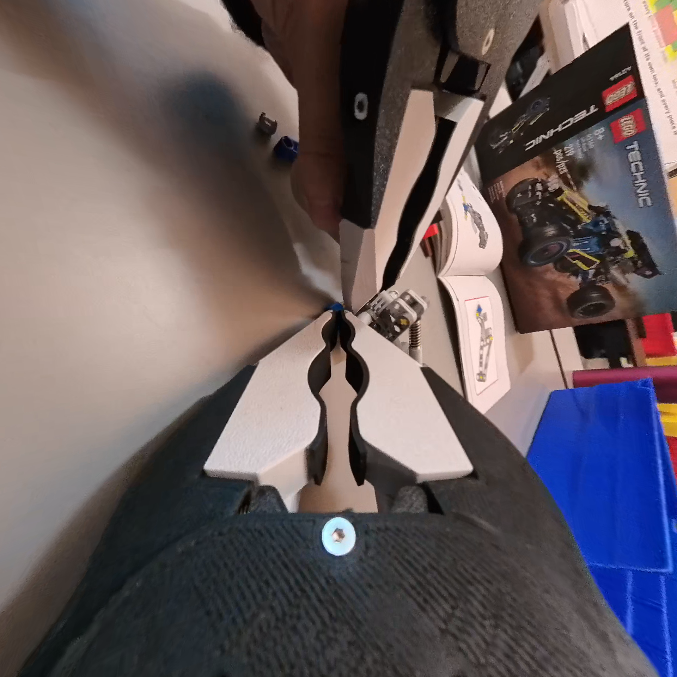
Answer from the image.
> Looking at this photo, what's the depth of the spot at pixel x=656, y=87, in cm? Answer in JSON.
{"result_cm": 31.0}
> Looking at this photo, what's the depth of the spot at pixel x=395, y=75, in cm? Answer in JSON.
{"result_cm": 7.1}
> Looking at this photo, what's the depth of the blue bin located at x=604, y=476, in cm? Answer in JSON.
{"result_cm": 25.1}
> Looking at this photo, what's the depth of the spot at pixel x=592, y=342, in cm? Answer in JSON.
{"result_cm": 151.5}
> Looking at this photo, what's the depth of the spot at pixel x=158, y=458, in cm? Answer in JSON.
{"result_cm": 6.6}
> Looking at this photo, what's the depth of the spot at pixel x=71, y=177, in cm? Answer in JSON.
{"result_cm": 9.5}
